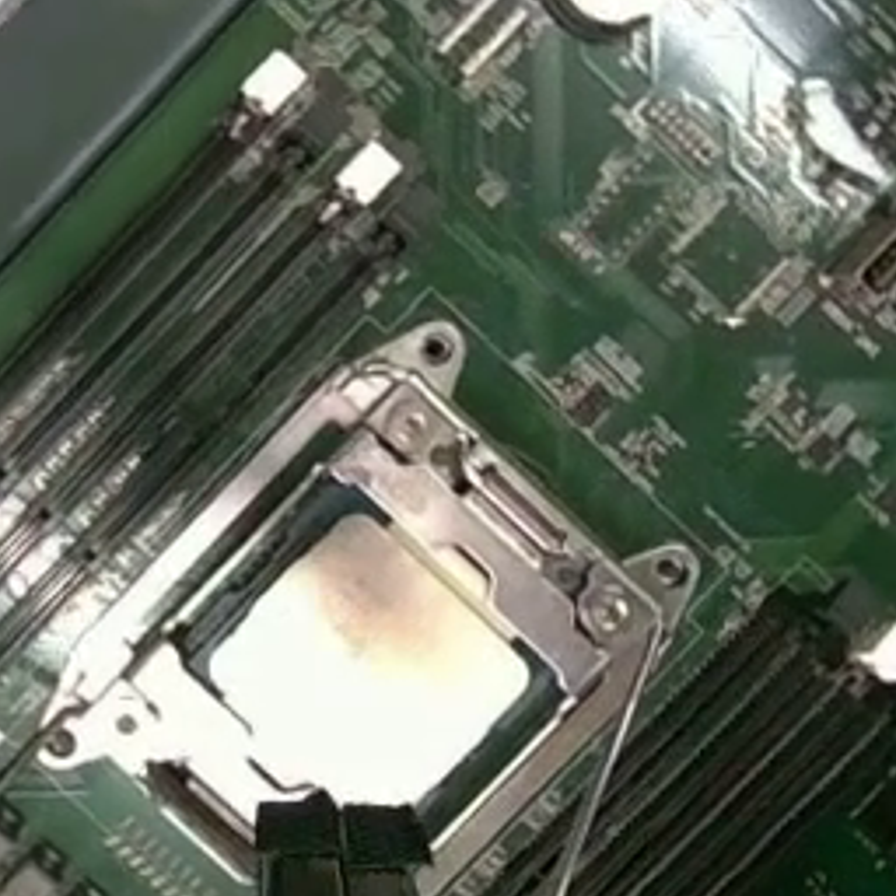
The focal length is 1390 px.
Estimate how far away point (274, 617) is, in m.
0.23
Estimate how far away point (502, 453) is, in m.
0.24
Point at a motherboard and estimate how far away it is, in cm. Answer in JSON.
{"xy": [575, 341], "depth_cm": 23.9}
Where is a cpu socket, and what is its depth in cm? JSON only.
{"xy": [379, 621], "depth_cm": 23.3}
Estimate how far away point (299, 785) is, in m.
0.24
